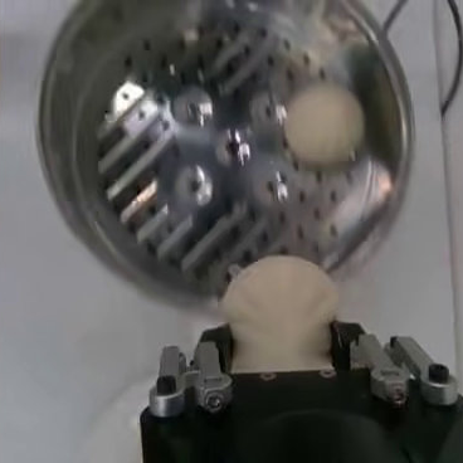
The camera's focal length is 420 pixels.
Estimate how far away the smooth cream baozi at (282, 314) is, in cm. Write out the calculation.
Physical size ≈ 6.6 cm
Endpoints: (224, 317), (338, 312)
Apparent size = √((338 − 224)² + (317 − 312)²) = 114 px
Distance = focal length × physical size / apparent size = 420 × 6.6 / 114 = 24.3 cm
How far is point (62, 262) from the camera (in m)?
0.50
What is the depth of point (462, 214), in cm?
60.0
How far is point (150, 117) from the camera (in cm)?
38.5
